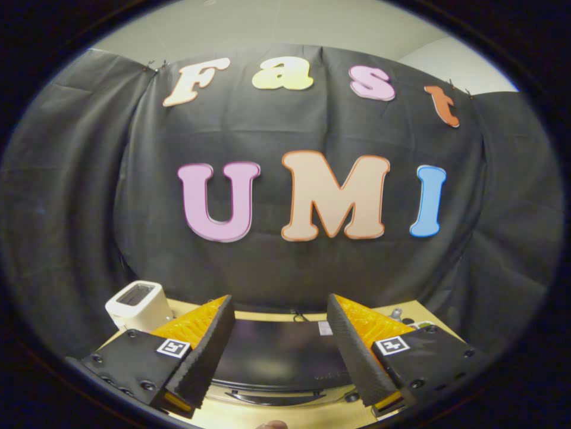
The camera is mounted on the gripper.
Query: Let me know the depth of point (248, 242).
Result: approximately 63.5cm
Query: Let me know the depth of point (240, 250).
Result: approximately 64.0cm
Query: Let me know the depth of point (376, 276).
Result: approximately 64.3cm
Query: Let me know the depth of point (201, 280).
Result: approximately 66.1cm
